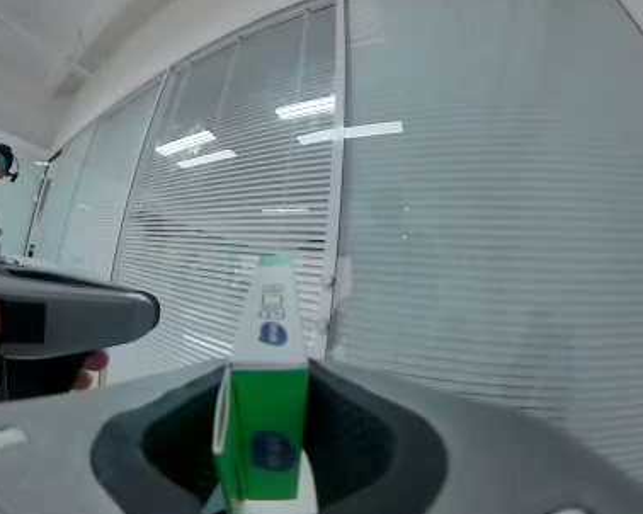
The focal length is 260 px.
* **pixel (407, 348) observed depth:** 0.56 m.
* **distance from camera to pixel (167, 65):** 1.10 m.
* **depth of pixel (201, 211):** 0.83 m.
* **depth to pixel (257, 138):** 0.79 m.
